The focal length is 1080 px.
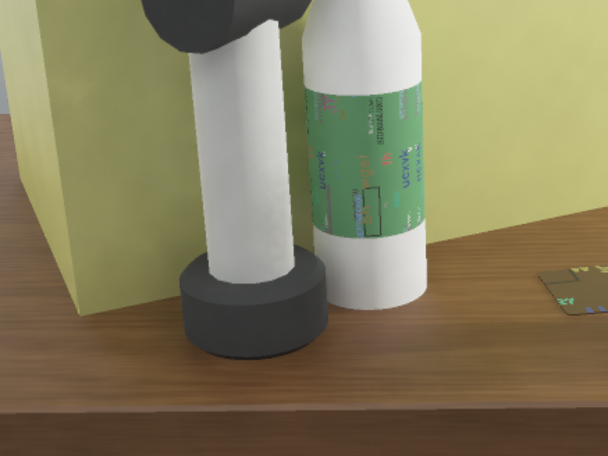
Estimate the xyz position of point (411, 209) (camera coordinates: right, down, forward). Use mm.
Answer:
(55, -10, 549)

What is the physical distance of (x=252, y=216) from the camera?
0.50 m

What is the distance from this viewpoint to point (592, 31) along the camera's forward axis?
0.63 meters

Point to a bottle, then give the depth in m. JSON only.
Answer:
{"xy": [363, 98], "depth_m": 0.519}

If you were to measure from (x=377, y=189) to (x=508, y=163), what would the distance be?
13.6 cm

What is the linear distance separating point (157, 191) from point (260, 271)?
0.286ft

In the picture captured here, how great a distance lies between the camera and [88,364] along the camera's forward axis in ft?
1.72

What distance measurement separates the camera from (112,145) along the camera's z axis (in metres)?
0.55

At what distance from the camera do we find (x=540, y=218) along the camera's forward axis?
663mm

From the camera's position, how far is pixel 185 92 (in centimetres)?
55.5

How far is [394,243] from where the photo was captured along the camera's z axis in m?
0.55

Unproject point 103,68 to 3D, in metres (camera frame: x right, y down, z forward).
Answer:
(-0.100, -0.080, 0.535)

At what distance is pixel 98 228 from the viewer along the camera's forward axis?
56.2 centimetres
